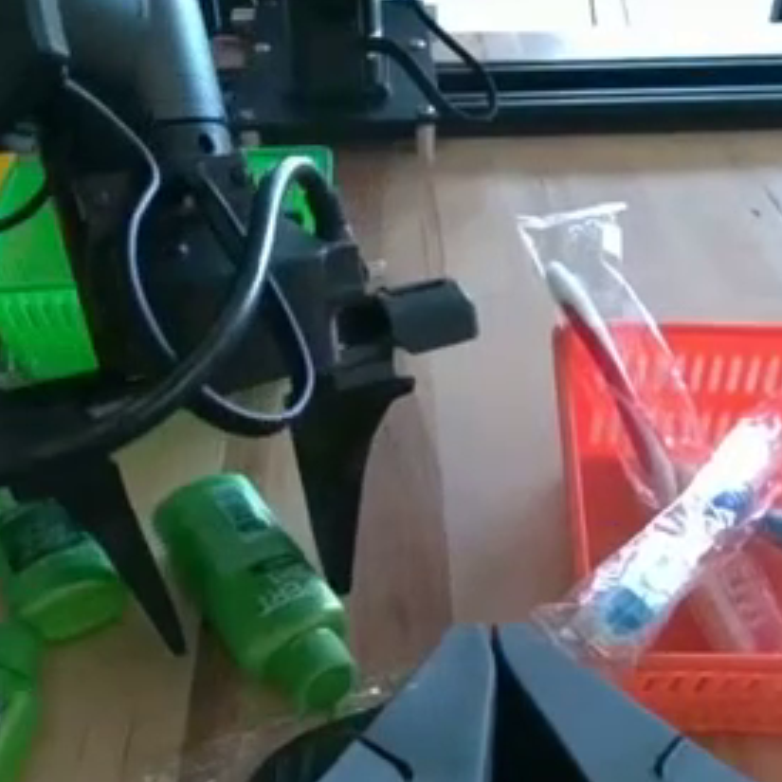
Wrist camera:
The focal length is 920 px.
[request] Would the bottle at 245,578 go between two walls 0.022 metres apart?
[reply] no
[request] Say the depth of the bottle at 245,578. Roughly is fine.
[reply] 0.28 metres
